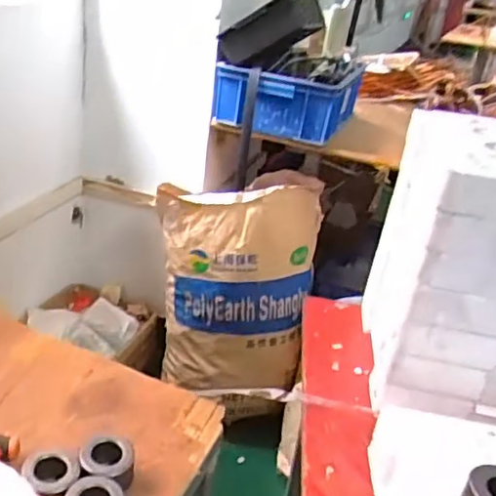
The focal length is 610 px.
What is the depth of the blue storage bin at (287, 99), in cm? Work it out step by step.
Endpoints: (211, 103), (355, 105)
Actual span ≈ 36.8 cm
Span in pixels = √((355 − 211)² + (105 − 103)²) = 144 px
Depth = focal length × actual span ÷ span in pixels = 610 × 36.8 ÷ 144 = 155.9 cm
